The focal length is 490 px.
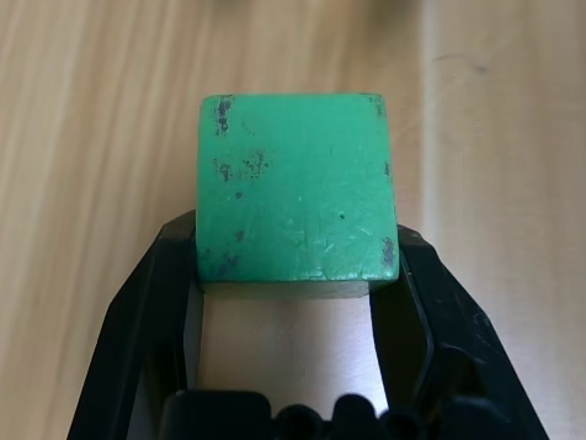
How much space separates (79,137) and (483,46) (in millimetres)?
185

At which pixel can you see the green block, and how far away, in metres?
(292, 169), 0.096 metres

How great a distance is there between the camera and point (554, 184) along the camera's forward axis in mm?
202

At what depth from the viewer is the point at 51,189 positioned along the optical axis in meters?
0.202

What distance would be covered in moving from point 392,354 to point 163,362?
4.6 centimetres

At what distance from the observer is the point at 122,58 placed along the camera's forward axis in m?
0.222

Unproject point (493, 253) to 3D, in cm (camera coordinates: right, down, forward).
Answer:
(7.7, 1.3, 19.4)

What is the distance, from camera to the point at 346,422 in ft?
0.206

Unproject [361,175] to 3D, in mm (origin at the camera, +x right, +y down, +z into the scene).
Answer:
(13, -9, 97)

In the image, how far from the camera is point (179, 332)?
77mm

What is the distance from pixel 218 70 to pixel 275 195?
14.3 centimetres

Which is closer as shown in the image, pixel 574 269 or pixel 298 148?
pixel 298 148

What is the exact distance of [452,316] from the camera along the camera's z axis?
0.086 m

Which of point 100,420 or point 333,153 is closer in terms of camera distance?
point 100,420

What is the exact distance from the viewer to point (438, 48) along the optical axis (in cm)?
22.2

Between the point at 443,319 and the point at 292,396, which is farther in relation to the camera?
the point at 292,396

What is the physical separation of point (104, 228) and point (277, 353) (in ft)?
0.286

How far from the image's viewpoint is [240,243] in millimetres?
92
